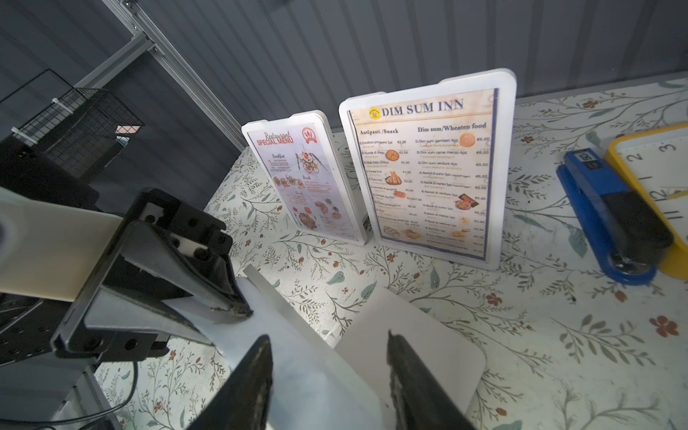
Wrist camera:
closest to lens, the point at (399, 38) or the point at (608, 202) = point at (608, 202)
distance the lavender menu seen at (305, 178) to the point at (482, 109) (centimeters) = 24.5
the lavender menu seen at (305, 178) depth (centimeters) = 37.8
